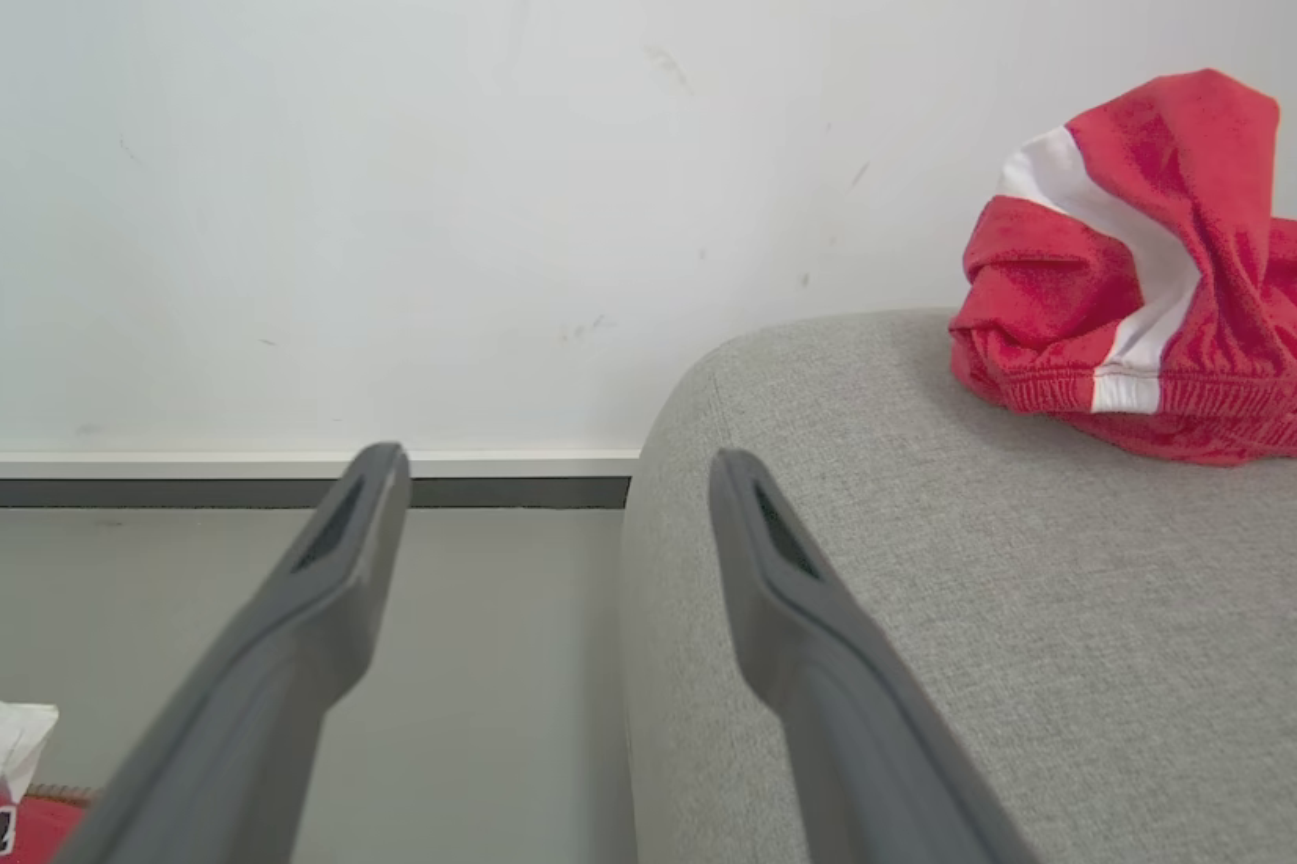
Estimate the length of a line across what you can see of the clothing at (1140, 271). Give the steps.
True size ≈ 14.7 cm
Edges: (1036, 138), (1285, 456)
Size in pixels = √((1285 - 1036)² + (456 - 138)²) = 404 px
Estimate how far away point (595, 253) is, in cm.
65.7
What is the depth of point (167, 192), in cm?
63.1
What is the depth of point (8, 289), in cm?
68.2
